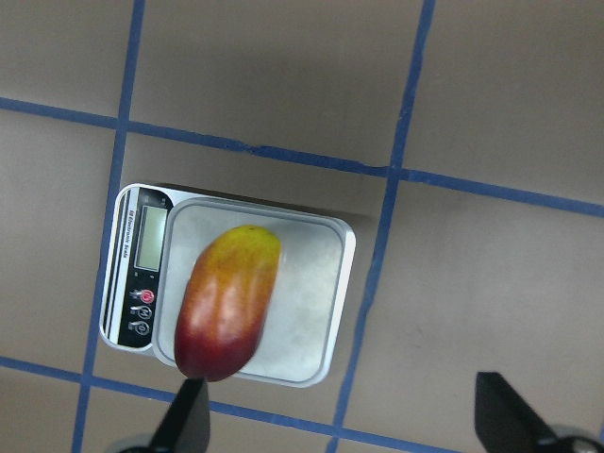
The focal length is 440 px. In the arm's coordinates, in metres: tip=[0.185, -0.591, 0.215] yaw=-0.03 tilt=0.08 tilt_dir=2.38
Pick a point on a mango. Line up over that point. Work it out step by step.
Mango: pixel (233, 276)
Going straight down, the gripper lands at: (336, 285)
Error right in the image ≈ -0.072 m
Error up in the image ≈ 0.018 m
Image right, in the arm's axes = (cos(yaw), sin(yaw)) = (cos(-0.03), sin(-0.03)) = (1.000, -0.030)
Image up, in the arm's axes = (-sin(yaw), cos(yaw)) = (0.030, 1.000)
Move = error right · image right + error up · image up = -0.072 · (1.000, -0.030) + 0.018 · (0.030, 1.000) = (-0.071, 0.020) m
Goal = tip + move = (0.185, -0.591) + (-0.071, 0.020) = (0.114, -0.571) m
Distance to move = √((-0.071)² + 0.020²) = 0.074 m
Lined up before the move (within 0.02 m)? 0.074 ≥ 0.02, so no
